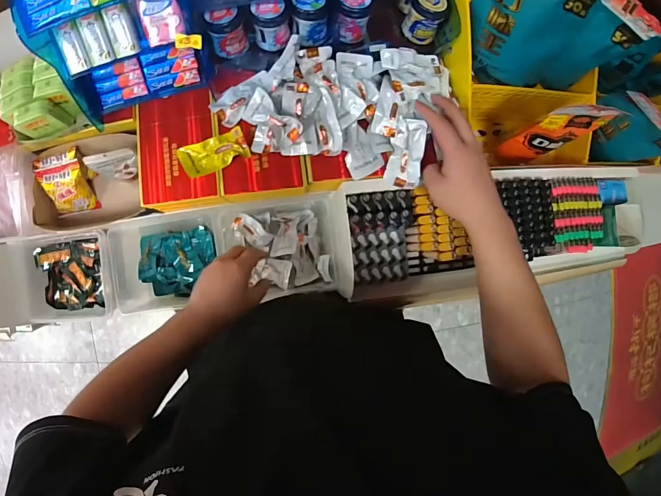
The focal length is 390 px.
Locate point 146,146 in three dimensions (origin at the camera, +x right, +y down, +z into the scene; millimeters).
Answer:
(-237, -138, 460)

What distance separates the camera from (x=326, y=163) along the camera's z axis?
0.484m

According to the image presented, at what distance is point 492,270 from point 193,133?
39.5 cm

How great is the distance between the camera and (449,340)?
56.66 inches

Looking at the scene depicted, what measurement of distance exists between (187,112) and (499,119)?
488 mm

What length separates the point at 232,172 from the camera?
47.4 centimetres

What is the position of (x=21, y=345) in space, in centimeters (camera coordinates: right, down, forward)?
(-128.4, 42.0, 122.3)

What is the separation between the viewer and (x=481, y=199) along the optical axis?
40.3 centimetres

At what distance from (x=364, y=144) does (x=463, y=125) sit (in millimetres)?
127

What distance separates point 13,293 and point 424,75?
0.762 m

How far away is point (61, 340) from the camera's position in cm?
126.2

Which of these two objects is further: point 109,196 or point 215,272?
point 109,196

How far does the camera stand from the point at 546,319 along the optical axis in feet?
1.202

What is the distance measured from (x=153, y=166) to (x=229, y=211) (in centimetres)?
17.4

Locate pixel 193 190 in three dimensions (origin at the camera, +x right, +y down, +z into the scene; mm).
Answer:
(-170, -74, 464)

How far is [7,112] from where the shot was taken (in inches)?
13.66

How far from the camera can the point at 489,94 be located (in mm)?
478

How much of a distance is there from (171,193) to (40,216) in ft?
0.797

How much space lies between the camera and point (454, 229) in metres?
0.489
